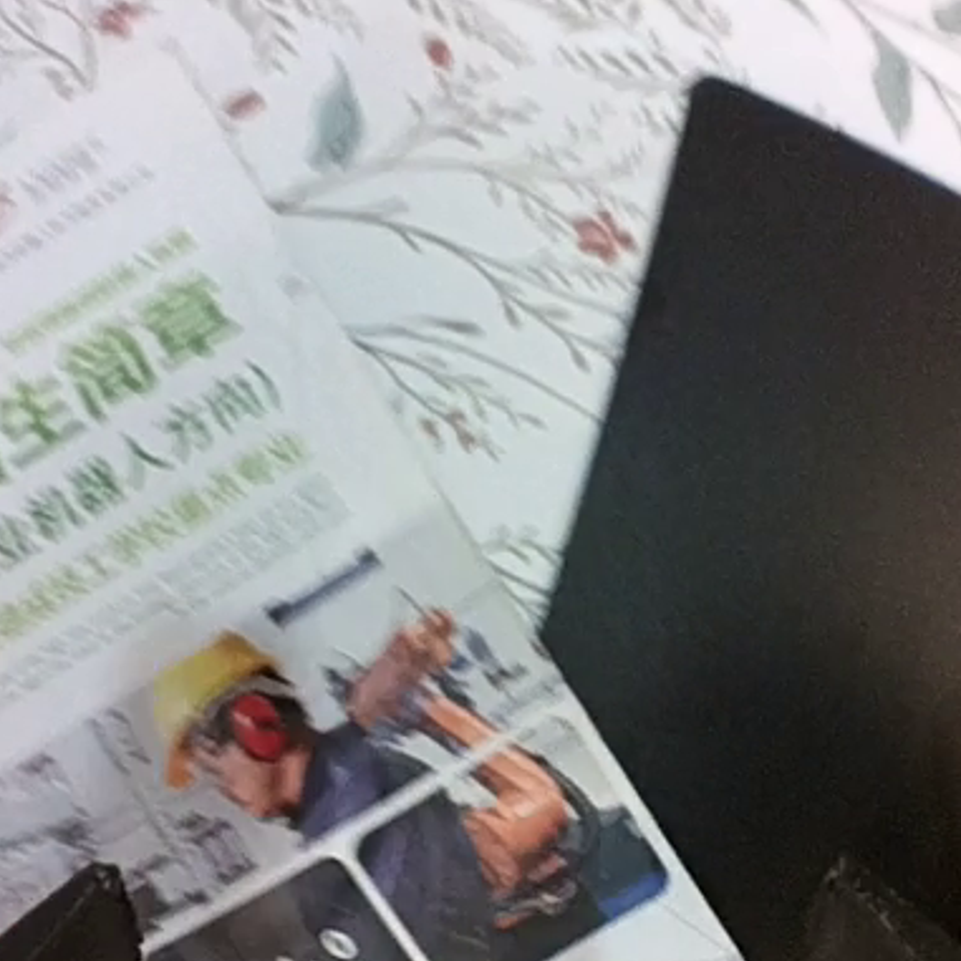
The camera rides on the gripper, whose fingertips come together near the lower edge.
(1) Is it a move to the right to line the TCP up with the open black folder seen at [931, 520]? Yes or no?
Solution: Yes.
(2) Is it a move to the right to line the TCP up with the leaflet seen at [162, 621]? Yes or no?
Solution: No.
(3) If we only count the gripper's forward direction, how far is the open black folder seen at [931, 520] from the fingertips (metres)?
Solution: 0.111 metres.
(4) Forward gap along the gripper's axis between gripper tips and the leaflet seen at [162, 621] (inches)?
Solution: 3.1 inches.
